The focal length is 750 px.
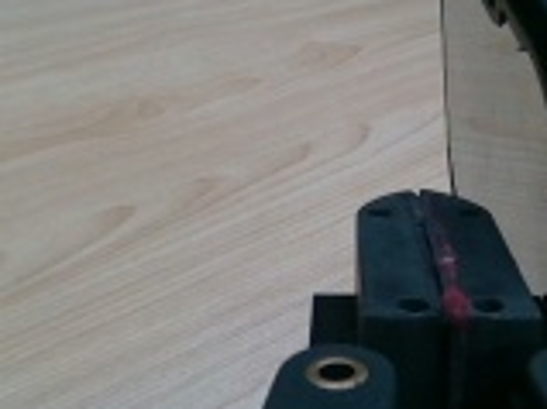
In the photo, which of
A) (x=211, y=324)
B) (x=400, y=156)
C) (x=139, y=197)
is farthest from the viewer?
(x=400, y=156)

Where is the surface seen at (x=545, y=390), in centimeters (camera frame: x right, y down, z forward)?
(2.5, 1.7, 6.7)

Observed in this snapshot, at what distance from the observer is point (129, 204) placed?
0.955ft

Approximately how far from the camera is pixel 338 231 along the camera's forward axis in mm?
287

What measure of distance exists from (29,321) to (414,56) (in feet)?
0.817

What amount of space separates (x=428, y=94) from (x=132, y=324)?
7.83 inches

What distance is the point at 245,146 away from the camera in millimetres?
325

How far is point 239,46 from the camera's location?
1.293 feet

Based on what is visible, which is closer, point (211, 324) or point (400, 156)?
point (211, 324)

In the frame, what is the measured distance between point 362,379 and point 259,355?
17.3 cm

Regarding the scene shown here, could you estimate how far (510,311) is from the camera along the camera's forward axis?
78 millimetres

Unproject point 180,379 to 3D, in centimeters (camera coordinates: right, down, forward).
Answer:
(-2.8, 5.4, 23.1)

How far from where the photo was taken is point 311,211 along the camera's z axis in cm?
29.6

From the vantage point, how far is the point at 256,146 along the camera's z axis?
0.326 metres

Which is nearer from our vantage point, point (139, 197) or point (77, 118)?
point (139, 197)

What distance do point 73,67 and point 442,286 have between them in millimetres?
311

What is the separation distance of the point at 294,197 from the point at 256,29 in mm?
143

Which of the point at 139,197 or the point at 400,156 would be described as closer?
the point at 139,197

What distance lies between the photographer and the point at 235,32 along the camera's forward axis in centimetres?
40.5

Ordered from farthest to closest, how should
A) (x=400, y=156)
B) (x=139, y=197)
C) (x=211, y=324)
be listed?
(x=400, y=156)
(x=139, y=197)
(x=211, y=324)

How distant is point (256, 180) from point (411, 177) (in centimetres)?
6.7

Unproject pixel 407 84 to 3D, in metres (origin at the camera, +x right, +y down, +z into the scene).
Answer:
(0.069, -0.061, 0.377)

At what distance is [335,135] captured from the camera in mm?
336
